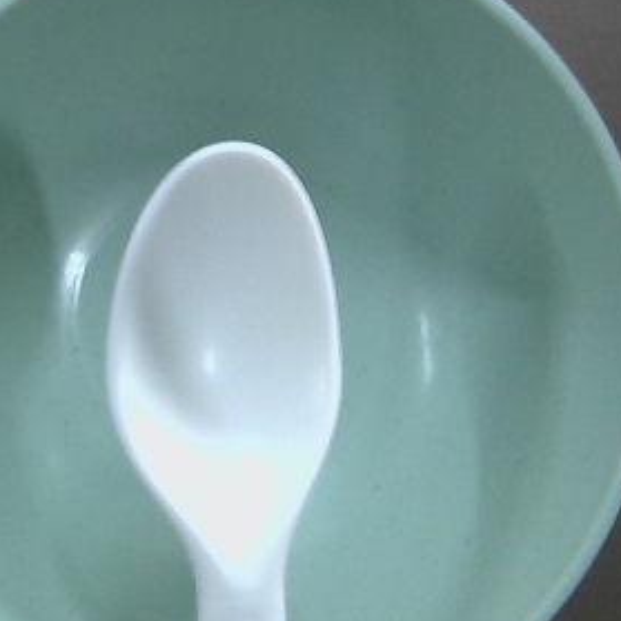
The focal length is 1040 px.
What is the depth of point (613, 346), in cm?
18.5
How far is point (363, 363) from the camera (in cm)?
21.5
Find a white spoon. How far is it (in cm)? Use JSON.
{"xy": [228, 366], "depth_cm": 17.5}
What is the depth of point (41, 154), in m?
0.197
